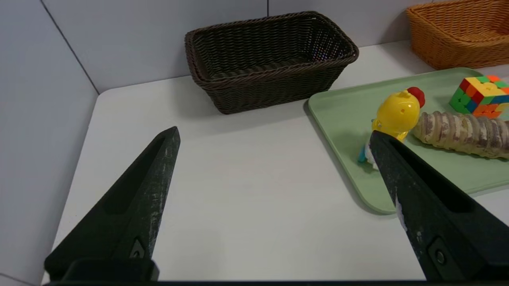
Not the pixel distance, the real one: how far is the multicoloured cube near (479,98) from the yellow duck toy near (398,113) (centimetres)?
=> Approximately 21.7 centimeters
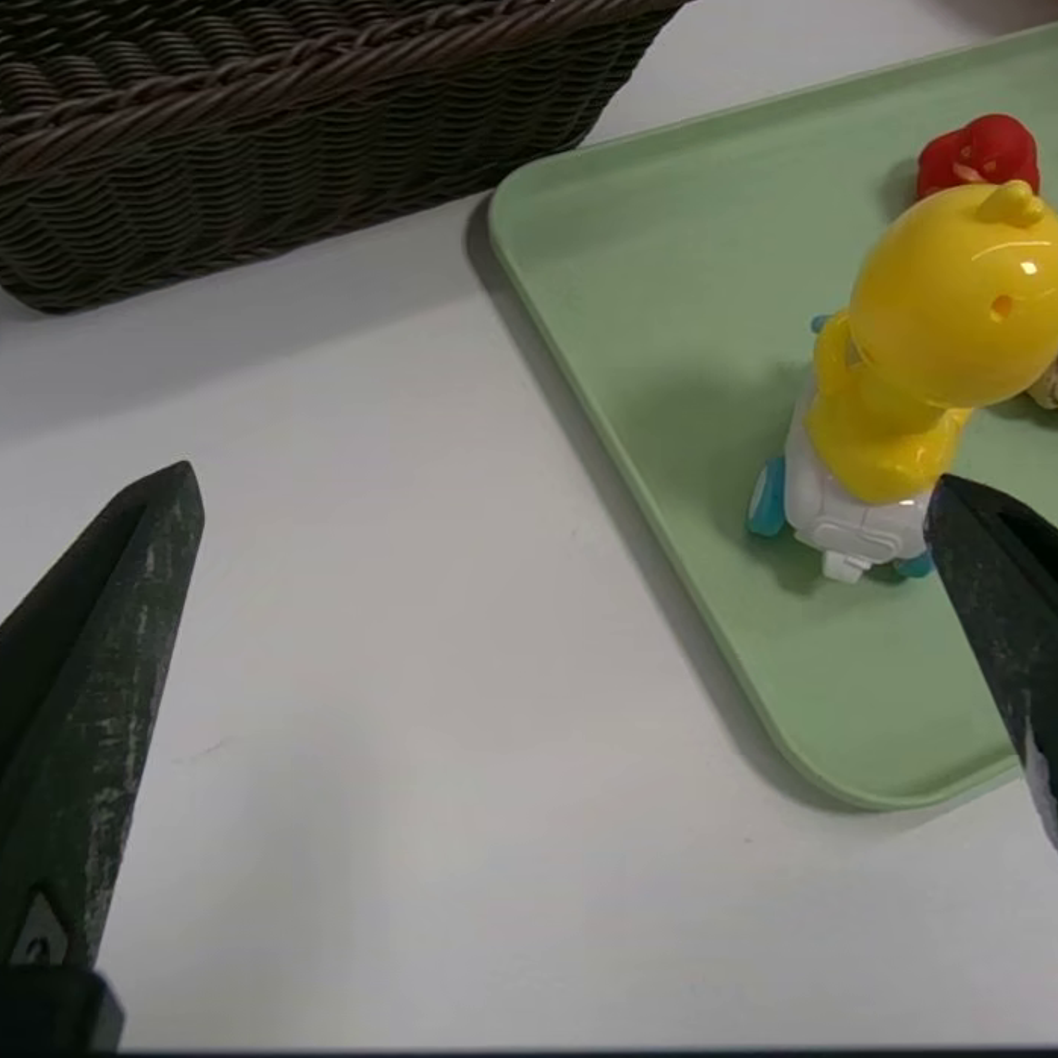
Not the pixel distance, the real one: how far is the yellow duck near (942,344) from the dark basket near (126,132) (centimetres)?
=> Approximately 21.5 centimeters
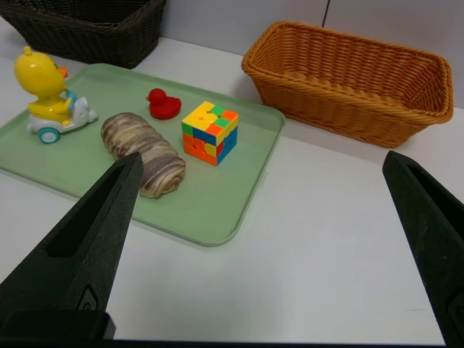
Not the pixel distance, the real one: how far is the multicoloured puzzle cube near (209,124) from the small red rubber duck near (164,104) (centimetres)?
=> Approximately 11.5 centimeters
